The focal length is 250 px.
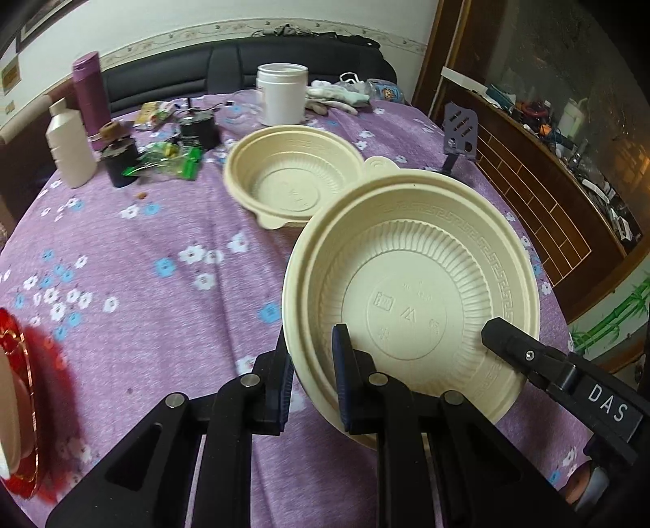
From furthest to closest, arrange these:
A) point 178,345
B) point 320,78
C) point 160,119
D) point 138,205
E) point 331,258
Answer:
1. point 320,78
2. point 160,119
3. point 138,205
4. point 178,345
5. point 331,258

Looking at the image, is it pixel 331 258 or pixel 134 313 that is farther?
pixel 134 313

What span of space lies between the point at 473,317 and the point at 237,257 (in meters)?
0.20

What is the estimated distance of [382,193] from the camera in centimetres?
13.1

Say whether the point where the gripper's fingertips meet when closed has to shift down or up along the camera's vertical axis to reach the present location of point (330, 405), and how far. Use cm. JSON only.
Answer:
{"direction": "down", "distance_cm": 2.1}

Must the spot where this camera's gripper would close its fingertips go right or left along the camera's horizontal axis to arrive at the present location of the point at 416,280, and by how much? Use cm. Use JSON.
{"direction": "right", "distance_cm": 6.7}

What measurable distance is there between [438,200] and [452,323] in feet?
0.26

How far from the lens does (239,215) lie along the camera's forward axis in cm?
24.7

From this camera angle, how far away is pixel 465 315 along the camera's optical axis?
5.60 inches

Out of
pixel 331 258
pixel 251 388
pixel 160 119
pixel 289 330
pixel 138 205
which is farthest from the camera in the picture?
pixel 160 119

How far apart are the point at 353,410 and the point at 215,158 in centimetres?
33.9

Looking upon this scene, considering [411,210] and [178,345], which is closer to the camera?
[411,210]

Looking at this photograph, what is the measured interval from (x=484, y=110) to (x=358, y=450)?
119.1cm

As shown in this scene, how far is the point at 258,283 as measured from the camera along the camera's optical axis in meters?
0.21

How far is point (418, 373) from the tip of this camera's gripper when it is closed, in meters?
0.07

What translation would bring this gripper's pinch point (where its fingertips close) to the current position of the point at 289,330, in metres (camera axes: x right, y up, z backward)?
(-0.009, 0.009, 0.034)

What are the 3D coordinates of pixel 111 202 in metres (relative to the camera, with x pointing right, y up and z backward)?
(-0.270, 0.087, -0.249)

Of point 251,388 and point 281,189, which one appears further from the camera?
point 281,189

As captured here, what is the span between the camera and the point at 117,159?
0.23m

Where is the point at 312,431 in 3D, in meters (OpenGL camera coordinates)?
(0.000, -0.115, -0.148)

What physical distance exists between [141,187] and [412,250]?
33.1 cm

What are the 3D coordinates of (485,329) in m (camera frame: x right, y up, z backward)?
(0.100, -0.036, -0.117)

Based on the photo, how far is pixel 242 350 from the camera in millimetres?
177

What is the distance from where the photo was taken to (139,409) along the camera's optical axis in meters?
0.13

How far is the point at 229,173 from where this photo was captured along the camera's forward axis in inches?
8.48

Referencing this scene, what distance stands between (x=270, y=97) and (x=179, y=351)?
37.6 cm

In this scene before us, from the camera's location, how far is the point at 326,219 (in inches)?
4.62
